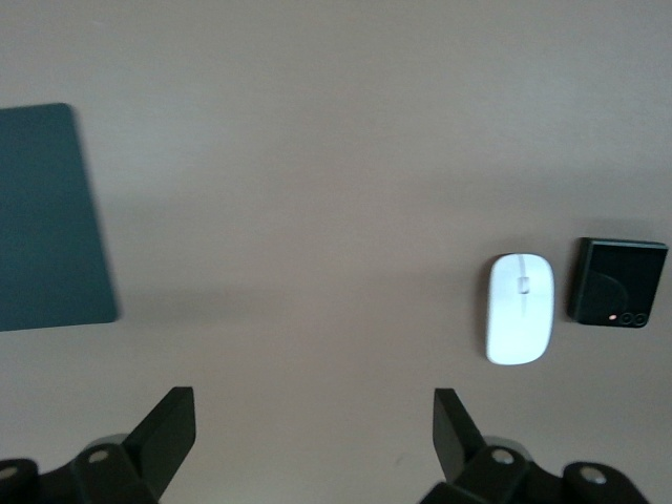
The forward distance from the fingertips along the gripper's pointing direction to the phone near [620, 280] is 220mm.
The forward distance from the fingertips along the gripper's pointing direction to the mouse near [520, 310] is 211mm.
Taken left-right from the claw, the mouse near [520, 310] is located 177mm to the right.
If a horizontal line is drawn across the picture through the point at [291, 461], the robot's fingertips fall above it.
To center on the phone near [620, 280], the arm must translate right.
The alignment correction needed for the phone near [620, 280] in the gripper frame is 275mm to the right and 20mm up.
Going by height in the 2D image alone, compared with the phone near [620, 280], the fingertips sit lower.
